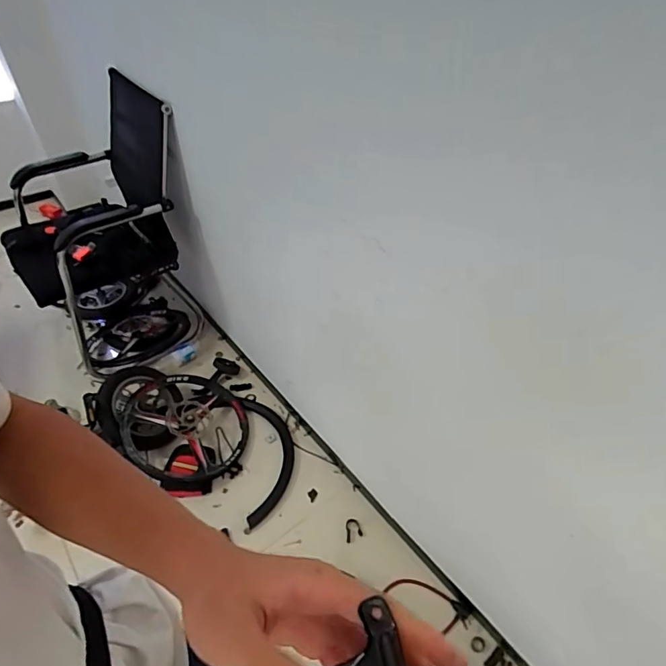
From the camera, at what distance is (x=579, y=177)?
628mm

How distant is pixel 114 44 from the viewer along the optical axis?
1.405 meters

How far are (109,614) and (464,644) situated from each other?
3.701 feet

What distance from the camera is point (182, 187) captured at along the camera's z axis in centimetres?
154.3

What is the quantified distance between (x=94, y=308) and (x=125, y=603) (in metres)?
1.756

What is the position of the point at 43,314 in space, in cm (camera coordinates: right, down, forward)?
(-123.1, -7.9, 203.3)

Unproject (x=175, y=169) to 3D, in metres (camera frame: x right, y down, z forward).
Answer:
(-0.508, -0.529, 1.515)

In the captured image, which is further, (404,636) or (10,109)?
(10,109)

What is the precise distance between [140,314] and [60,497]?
1712 millimetres

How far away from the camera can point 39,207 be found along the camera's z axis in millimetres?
2489

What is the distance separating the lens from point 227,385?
1786 mm

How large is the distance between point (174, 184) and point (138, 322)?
0.602 meters

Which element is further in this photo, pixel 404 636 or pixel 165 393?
pixel 165 393

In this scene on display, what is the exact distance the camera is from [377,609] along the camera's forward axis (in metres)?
0.237

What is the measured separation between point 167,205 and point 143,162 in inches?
9.14

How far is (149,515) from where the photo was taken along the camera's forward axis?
32.1cm

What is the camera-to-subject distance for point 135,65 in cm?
139.8

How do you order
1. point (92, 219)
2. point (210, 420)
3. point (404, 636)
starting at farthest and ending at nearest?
point (210, 420) > point (92, 219) > point (404, 636)

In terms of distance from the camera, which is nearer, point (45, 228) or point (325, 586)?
point (325, 586)

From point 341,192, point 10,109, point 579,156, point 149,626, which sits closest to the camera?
point 149,626

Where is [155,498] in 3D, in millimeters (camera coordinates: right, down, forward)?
(-125, 116, 335)

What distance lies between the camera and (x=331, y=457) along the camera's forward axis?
63.80 inches

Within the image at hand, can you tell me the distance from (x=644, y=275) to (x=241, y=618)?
877 millimetres
